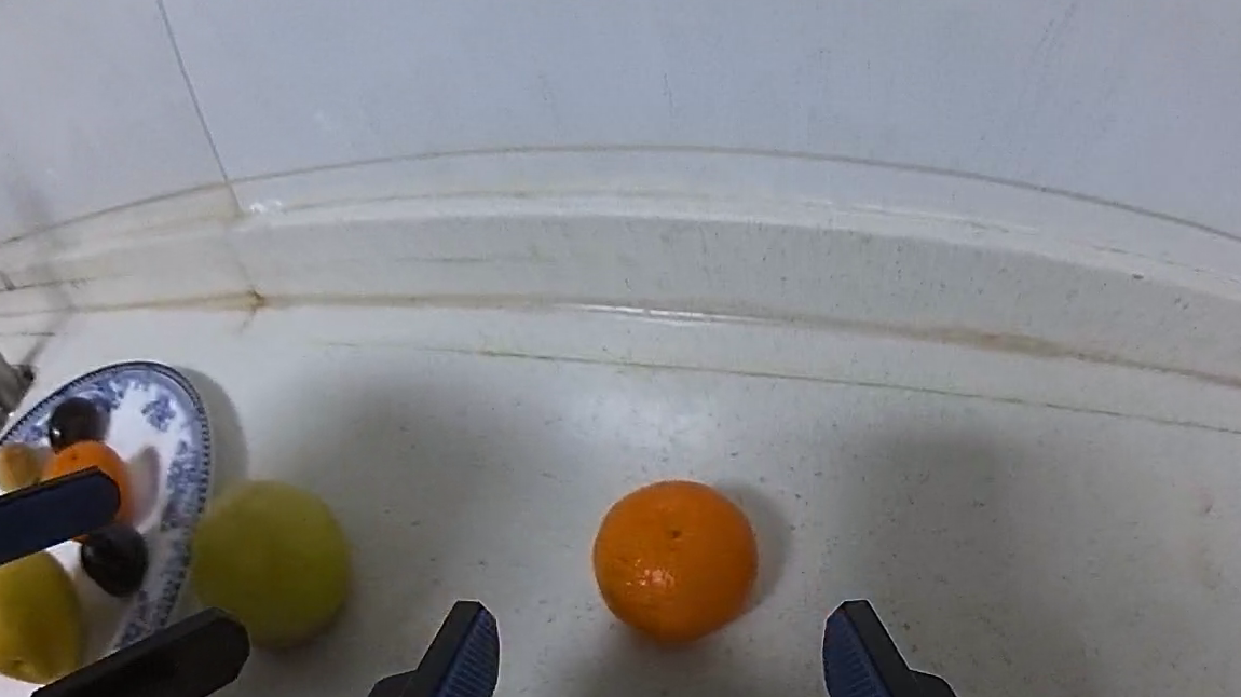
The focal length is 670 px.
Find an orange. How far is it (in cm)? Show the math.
Pixel: (671, 556)
Edge pixels: (601, 592), (750, 528)
Span in pixels = sqrt((750 - 601)^2 + (592 - 528)^2) = 162 px
Actual span ≈ 3.9 cm
Distance = focal length * actual span / span in pixels = 670 * 3.9 / 162 = 16.1 cm
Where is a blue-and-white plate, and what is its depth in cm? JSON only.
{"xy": [155, 428], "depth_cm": 22.3}
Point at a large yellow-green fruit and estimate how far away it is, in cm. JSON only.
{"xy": [270, 556], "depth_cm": 15.0}
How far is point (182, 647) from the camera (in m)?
0.103
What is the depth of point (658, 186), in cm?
22.5
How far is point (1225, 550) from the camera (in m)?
0.165
